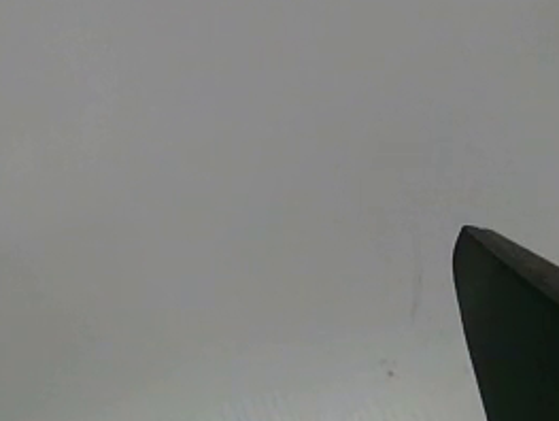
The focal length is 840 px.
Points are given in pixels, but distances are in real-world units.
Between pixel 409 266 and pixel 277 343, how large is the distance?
81 mm

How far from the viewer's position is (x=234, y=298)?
0.406 metres

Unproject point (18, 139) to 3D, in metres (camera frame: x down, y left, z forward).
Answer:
(-0.036, 0.132, 0.412)

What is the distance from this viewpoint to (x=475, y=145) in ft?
1.550

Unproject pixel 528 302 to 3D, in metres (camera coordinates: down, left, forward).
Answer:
(0.013, -0.035, 0.121)

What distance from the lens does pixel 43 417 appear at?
365mm

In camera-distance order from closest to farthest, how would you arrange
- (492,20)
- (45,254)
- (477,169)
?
1. (45,254)
2. (477,169)
3. (492,20)

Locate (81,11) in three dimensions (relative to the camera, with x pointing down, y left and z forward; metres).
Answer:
(-0.110, 0.110, 0.451)

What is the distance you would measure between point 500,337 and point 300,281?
0.932ft

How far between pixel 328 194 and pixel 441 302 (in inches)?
3.08

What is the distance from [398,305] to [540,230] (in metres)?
0.095

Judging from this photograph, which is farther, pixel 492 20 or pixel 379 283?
pixel 492 20

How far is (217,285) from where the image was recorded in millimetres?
406

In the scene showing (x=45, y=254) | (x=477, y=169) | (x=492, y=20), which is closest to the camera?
(x=45, y=254)

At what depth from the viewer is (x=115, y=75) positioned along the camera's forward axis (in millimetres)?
439

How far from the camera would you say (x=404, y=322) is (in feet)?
1.381

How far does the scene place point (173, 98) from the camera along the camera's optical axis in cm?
44.2

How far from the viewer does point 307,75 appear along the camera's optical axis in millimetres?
466

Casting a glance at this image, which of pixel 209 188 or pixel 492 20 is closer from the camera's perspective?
pixel 209 188

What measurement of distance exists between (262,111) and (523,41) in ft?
0.577

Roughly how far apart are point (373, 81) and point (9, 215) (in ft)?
0.699

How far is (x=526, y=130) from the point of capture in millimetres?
485

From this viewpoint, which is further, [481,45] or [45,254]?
[481,45]
